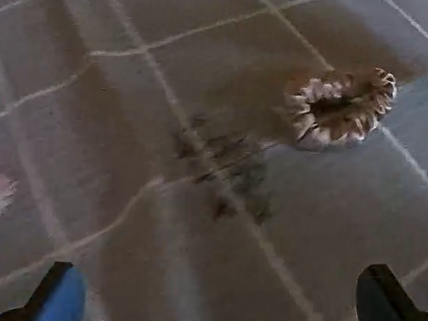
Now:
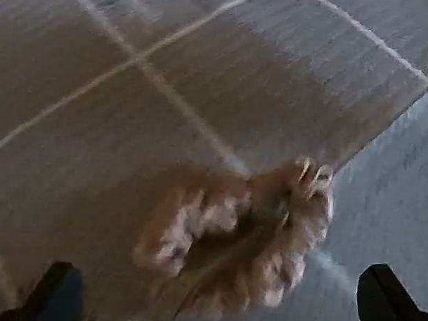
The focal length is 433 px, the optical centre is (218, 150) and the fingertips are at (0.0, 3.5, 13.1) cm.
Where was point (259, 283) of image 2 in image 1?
[352, 127]
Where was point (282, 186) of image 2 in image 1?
[367, 82]
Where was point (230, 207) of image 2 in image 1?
[337, 86]
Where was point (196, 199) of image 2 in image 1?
[319, 77]
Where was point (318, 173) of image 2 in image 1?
[387, 75]
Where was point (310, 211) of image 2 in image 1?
[383, 93]
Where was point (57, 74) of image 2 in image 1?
[217, 6]
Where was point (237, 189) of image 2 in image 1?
[342, 79]
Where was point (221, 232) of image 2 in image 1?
[332, 99]
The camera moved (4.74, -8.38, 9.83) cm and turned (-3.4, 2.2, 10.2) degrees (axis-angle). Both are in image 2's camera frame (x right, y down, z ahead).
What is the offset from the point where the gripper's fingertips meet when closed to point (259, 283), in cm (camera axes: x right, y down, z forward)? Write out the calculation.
In image 1: (352, 127)
Lens distortion: small
Corrected for the turn = (352, 127) rotated by (3.4, -2.2, -10.2) degrees = (326, 80)
Disparity in y = 80 − 283 = -203 px
Pixels from centre = 80 − 150 = -70 px
Depth = (focal length × move down − pixels from centre × move ahead) / disparity = (433 × (-8.38) − (-70) × 9.83) / (-203) = (-3628.54 − (-688.1)) / (-203) = -2940.44 / (-203) = 14.5 cm
Right of the camera = (x − centre x) × depth / focal length = (259 − 218) × 14.5 / 433 = 1.4 cm
Down from the camera = (y − centre y) × depth / focal length = (283 − 150) × 14.5 / 433 = 4.5 cm
Offset = (right, down, depth) − fingertips = (1.4, 4.5, 14.5) − (0.0, 3.5, 13.1) = (1.4, 1.0, 1.4) cm
Between the fingers? maybe
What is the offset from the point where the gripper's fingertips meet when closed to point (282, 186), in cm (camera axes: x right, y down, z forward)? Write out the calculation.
In image 1: (367, 82)
Lens distortion: small
Corrected for the turn = (367, 82) rotated by (3.4, -2.2, -10.2) degrees = (334, 32)
Disparity in y = 32 − 186 = -154 px
Pixels from centre = 32 − 150 = -118 px
Depth = (focal length × move down − pixels from centre × move ahead) / disparity = (433 × (-8.38) − (-118) × 9.83) / (-154) = (-3628.54 − (-1159.94)) / (-154) = -2468.6 / (-154) = 16.0 cm
Right of the camera = (x − centre x) × depth / focal length = (282 − 218) × 16.0 / 433 = 2.4 cm
Down from the camera = (y − centre y) × depth / focal length = (186 − 150) × 16.0 / 433 = 1.3 cm
Offset = (right, down, depth) − fingertips = (2.4, 1.3, 16.0) − (0.0, 3.5, 13.1) = (2.4, -2.2, 2.9) cm
Between the fingers? no
